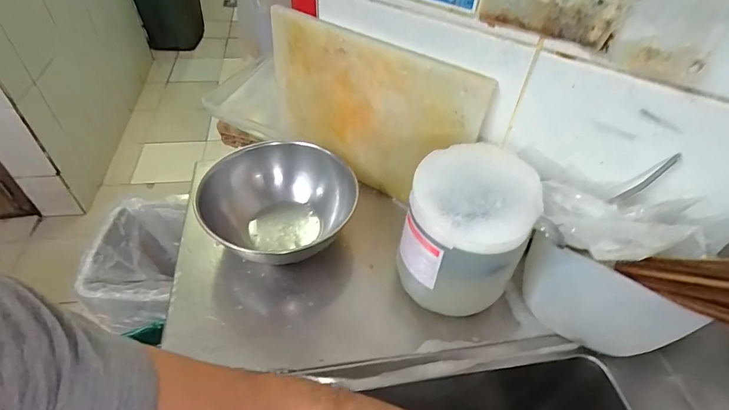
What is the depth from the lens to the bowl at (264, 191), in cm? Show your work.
Opposite edges: (193, 202), (357, 202)
True size across the line of sight: about 23.7 cm
Apparent size = 357 - 193 = 164 px
Focal length: about 410 px
Distance = focal length * true size / apparent size = 410 * 23.7 / 164 = 59.2 cm
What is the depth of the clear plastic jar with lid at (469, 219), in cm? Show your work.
Opposite edges: (469, 143), (469, 315)
True size across the line of sight: about 21.6 cm
Apparent size = 315 - 143 = 172 px
Distance = focal length * true size / apparent size = 410 * 21.6 / 172 = 51.5 cm
